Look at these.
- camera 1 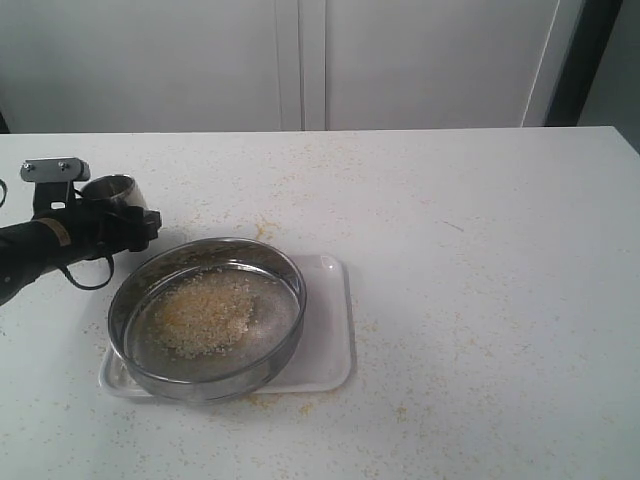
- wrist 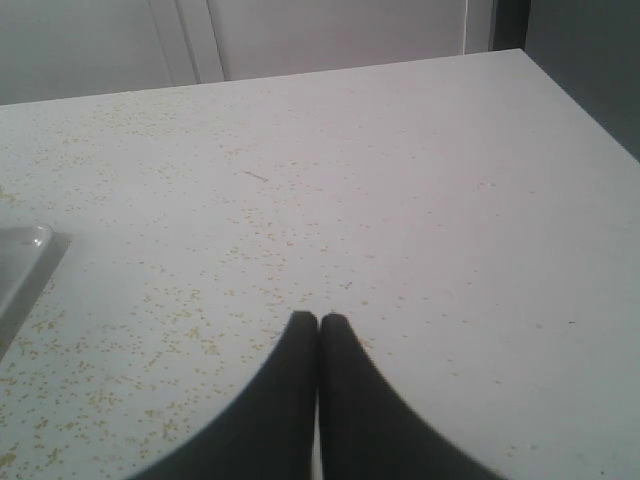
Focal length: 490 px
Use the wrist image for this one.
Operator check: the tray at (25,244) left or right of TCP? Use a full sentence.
With the gripper as reference, the tray at (25,244) sits to the left.
